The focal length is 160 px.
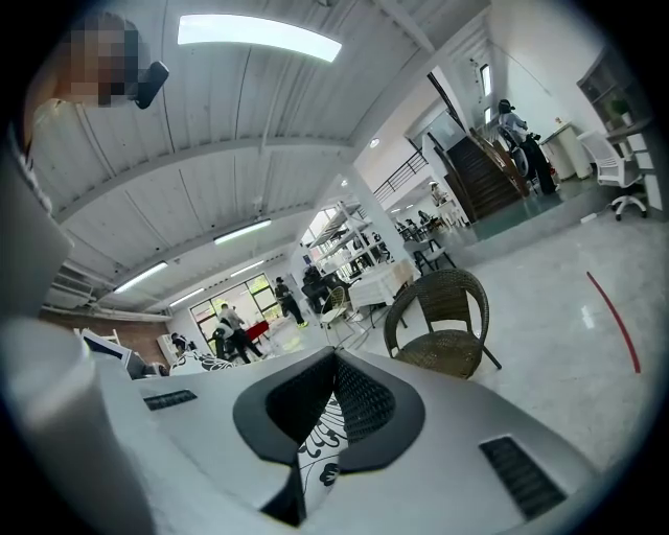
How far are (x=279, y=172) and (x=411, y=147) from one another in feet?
24.11

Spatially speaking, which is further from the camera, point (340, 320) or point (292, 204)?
point (292, 204)

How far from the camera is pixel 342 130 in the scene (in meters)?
2.09

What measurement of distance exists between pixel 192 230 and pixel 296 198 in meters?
2.23

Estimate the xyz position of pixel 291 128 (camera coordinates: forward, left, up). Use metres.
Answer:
(1.635, 0.587, 1.831)

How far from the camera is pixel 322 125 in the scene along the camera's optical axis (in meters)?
1.85

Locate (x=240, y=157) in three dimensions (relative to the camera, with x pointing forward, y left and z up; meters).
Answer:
(1.640, 1.245, 1.445)

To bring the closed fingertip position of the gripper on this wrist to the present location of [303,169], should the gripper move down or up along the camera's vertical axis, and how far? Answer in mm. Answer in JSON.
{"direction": "up", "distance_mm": 1853}

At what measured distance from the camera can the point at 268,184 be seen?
97.09 inches

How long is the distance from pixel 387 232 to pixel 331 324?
82.58 inches

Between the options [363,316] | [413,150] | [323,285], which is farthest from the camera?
[413,150]

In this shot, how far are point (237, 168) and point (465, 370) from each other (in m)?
2.87

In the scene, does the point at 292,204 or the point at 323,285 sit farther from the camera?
the point at 292,204

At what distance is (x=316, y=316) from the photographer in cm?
329.9

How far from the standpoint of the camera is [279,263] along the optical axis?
538.5 centimetres

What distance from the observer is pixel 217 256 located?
11.673ft

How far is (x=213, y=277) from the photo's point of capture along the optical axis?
4.05m

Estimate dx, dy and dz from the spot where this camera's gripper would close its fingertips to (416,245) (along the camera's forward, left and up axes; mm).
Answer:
(2045, -1189, 377)

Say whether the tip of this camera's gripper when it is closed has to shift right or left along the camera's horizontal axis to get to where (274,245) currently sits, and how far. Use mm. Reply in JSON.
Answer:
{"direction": "left", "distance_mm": 1967}

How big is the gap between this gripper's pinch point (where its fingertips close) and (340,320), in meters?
3.18

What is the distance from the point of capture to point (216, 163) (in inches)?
58.79

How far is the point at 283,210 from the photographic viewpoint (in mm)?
3516

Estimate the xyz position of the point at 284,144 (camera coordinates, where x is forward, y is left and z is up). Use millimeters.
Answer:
(1685, 658, 1583)

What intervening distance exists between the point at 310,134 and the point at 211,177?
1.52 m

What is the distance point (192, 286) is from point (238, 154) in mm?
4212

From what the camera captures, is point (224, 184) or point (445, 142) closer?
point (224, 184)

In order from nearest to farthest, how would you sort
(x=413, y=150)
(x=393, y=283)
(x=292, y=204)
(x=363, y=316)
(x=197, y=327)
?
1. (x=393, y=283)
2. (x=363, y=316)
3. (x=292, y=204)
4. (x=197, y=327)
5. (x=413, y=150)
